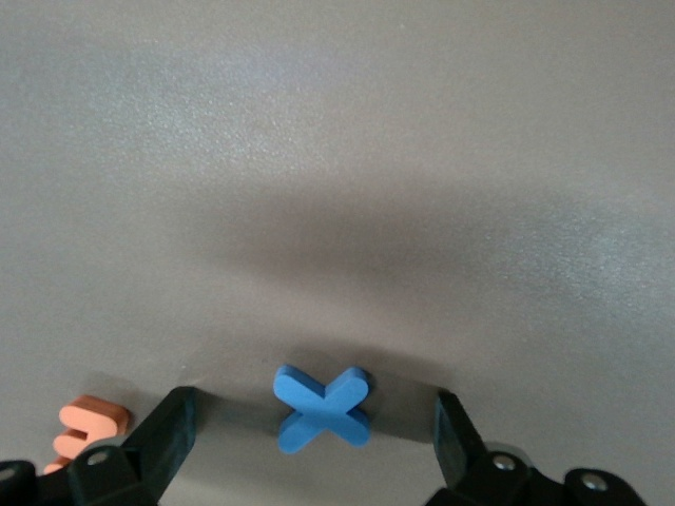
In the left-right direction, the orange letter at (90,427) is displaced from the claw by 0.08 m to the left.
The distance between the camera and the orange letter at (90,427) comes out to 0.14 m.
